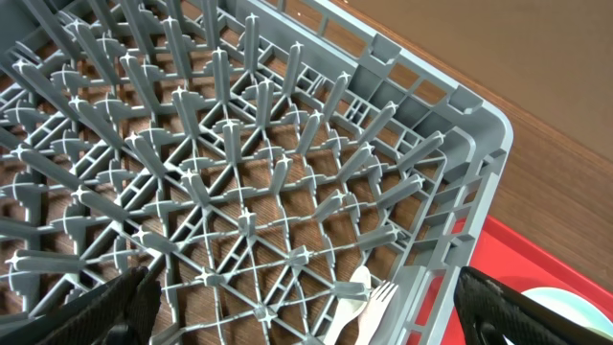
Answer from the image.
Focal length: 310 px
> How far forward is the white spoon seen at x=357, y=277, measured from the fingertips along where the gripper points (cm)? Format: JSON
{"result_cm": 15.7}
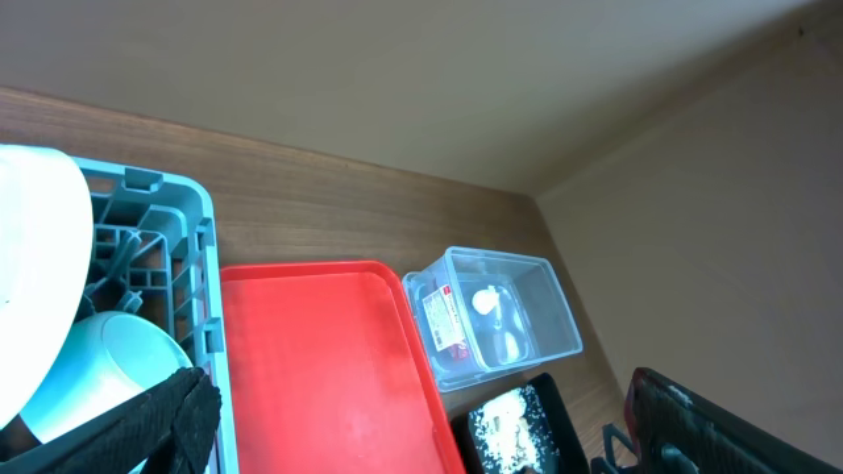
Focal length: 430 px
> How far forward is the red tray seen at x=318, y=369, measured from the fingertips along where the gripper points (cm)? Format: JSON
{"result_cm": 30.8}
